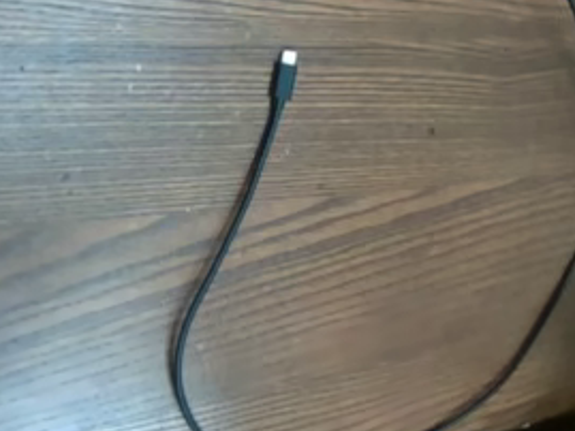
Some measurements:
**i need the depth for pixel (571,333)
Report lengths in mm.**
554 mm

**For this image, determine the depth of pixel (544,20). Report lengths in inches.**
19.2 in

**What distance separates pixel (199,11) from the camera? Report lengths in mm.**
382 mm

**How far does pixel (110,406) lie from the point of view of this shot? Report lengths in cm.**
39.2 cm

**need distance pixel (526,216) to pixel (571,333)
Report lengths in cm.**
11.8 cm

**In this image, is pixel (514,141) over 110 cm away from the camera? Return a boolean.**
false

